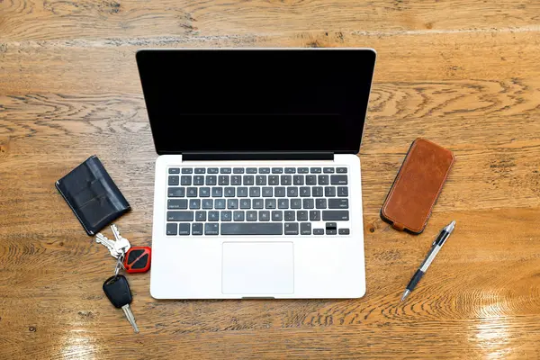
Prompt: Estimate the actual length of the brown leather phone case seen at (x=417, y=186). Give it in centimeters.
Response: 14.0

Prompt: Now find how far the silver pen seen at (x=429, y=258) is from the brown leather phone case seen at (x=417, y=186). Give it in centimeters.
Response: 10.8

Prompt: how wide the silver pen seen at (x=429, y=258) is? Give it in centimeters.
Response: 1.1

